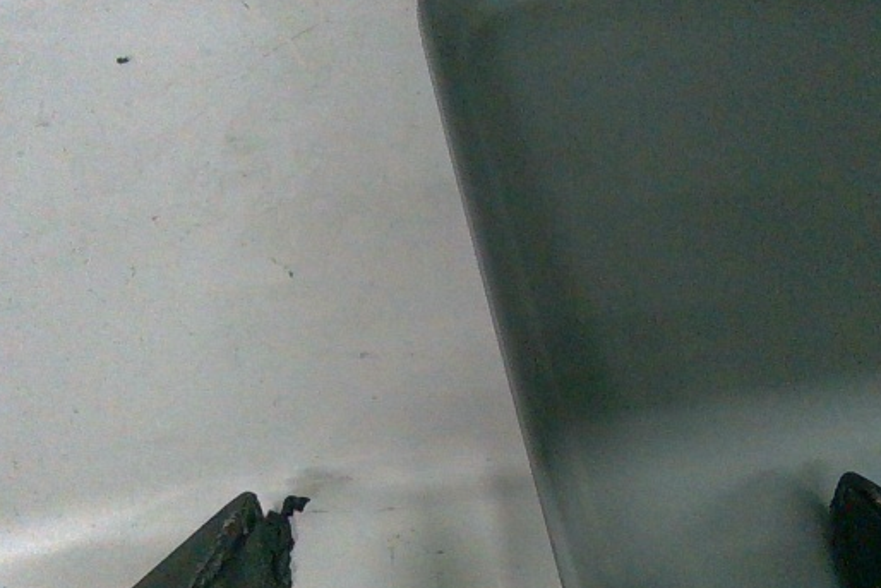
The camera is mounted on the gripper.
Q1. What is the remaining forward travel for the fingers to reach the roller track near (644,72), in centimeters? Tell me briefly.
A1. The camera can't see the roller track from here.

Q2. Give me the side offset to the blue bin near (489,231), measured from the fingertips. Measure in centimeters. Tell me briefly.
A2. The camera can't see the blue bin from here.

